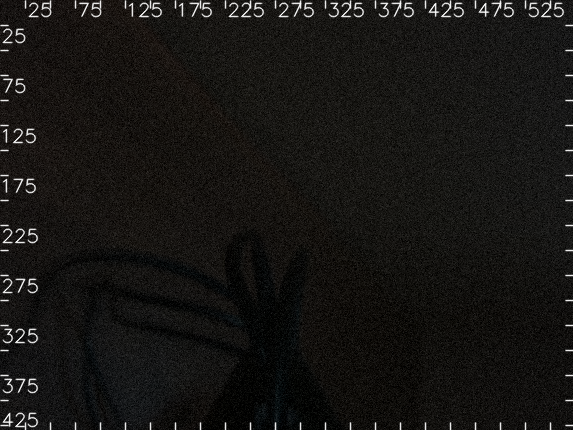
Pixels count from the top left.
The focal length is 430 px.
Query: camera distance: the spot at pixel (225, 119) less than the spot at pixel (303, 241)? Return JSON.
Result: {"result": true}
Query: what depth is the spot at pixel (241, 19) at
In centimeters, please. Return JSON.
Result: {"result_cm": 35.6}
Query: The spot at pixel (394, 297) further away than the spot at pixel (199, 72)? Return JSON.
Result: {"result": true}
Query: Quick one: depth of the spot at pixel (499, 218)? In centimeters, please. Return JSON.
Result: {"result_cm": 53.1}
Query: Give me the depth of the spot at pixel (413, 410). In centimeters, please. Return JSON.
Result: {"result_cm": 87.3}
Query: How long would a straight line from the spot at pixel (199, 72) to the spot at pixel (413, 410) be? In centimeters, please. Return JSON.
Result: {"result_cm": 78.5}
